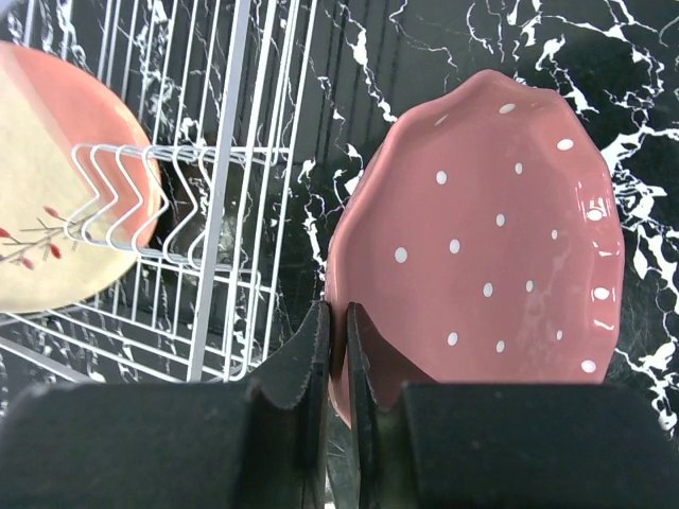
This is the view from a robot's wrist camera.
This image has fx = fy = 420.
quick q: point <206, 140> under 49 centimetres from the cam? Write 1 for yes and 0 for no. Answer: 1
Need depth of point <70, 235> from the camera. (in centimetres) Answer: 35 centimetres
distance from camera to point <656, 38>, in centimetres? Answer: 24 centimetres
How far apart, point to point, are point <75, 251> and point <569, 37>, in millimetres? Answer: 415 millimetres
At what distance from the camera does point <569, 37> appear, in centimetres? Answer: 26 centimetres
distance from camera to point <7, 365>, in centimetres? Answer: 54 centimetres
